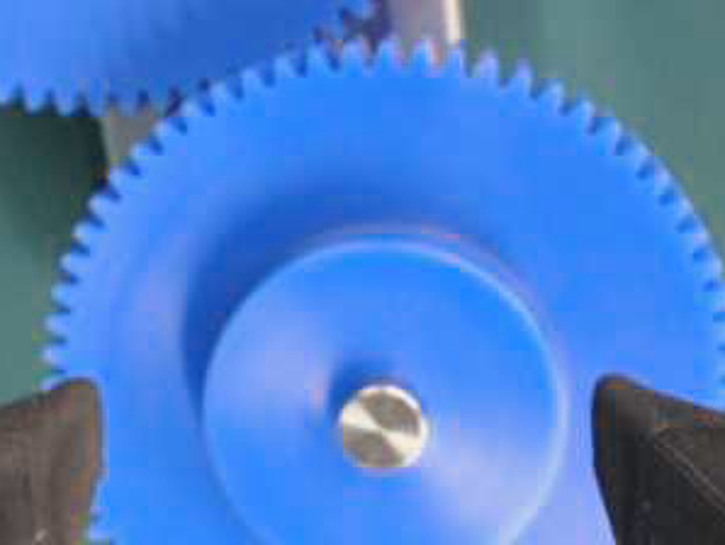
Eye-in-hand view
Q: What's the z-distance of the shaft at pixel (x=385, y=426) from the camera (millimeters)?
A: 218 mm
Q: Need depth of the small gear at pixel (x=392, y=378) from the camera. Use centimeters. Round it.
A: 22 cm
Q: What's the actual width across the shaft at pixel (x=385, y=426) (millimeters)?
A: 12 mm
